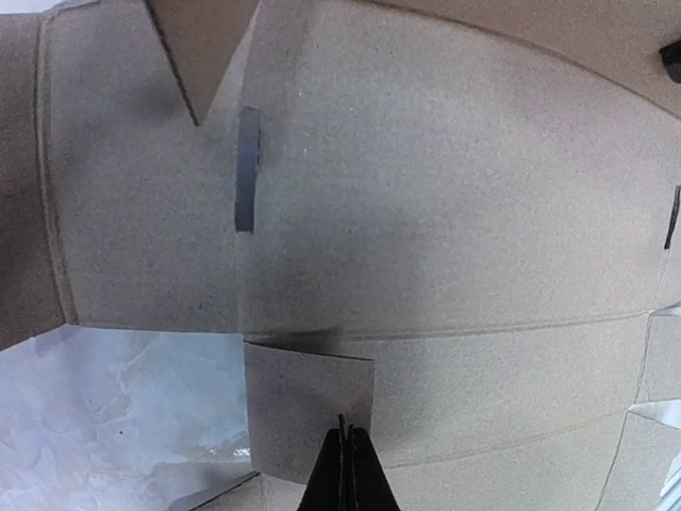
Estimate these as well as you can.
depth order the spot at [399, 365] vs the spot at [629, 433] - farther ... The spot at [629, 433]
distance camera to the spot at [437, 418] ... 0.121 metres
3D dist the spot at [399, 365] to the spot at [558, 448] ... 0.094 metres
